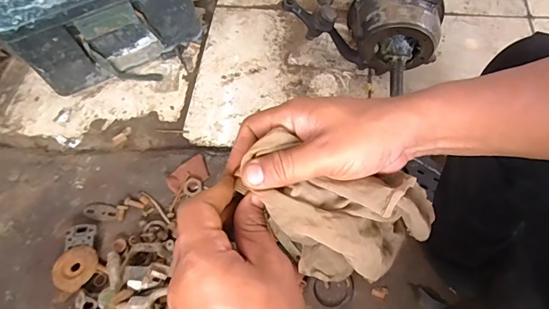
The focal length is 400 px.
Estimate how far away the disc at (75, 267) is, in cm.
68.5
